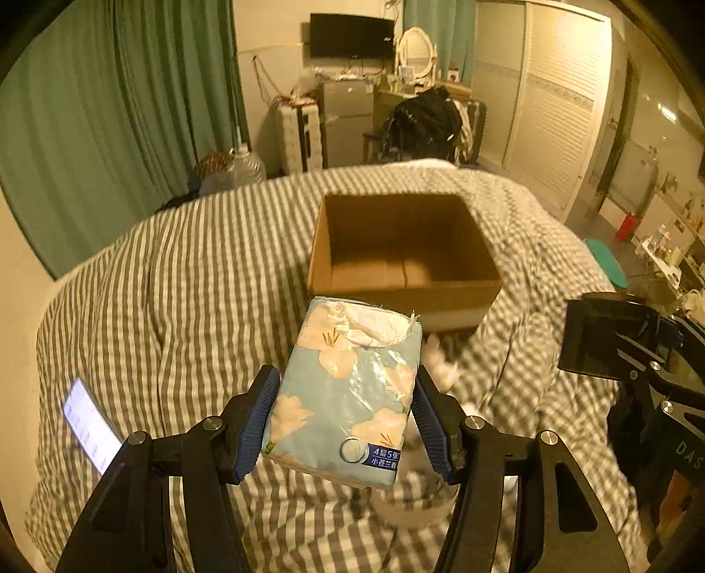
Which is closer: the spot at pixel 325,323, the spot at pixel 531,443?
The spot at pixel 531,443.
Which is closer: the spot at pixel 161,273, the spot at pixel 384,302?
The spot at pixel 384,302.
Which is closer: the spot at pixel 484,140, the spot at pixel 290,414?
The spot at pixel 290,414.
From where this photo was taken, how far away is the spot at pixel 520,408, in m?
0.249 m.
